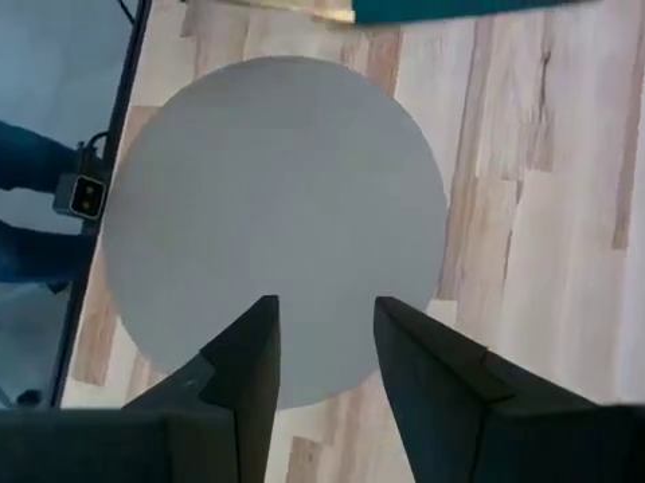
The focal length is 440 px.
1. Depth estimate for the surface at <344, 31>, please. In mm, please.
Roughly 480 mm from the viewpoint.
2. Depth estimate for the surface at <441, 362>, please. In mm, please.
Roughly 72 mm from the viewpoint.
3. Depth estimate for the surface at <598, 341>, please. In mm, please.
Roughly 390 mm from the viewpoint.
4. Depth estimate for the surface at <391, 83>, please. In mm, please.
Roughly 461 mm from the viewpoint.
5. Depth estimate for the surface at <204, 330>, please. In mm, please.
Roughly 453 mm from the viewpoint.
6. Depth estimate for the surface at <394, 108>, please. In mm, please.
Roughly 455 mm from the viewpoint.
